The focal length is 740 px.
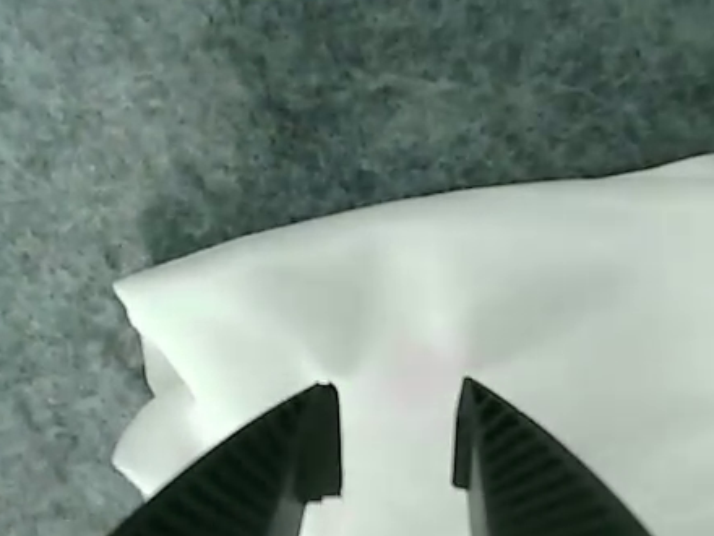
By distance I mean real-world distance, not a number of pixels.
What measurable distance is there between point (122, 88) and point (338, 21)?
1.57 inches

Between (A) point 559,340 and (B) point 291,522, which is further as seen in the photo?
(A) point 559,340

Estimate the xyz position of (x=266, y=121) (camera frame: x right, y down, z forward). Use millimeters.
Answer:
(-17, -27, 138)

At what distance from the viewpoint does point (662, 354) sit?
159mm

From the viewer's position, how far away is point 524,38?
0.132 metres

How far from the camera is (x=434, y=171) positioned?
0.144 metres

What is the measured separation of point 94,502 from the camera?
18.2cm

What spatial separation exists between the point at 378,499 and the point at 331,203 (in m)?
0.075

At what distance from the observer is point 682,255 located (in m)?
0.146

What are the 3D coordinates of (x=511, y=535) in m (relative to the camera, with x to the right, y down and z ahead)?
(0.020, 0.034, 0.093)

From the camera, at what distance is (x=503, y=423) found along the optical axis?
0.386 feet

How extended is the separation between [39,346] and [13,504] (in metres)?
0.051

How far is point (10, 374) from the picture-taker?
0.532 feet

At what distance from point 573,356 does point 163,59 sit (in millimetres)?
102

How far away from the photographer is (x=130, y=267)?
15.2 cm

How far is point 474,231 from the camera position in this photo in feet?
0.472

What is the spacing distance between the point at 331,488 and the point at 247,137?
0.065 meters

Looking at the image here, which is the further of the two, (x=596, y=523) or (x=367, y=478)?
(x=367, y=478)

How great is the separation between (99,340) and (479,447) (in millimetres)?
86

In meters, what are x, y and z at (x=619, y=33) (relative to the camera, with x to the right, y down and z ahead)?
(0.047, -0.042, 0.132)

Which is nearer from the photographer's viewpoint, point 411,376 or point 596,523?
point 596,523
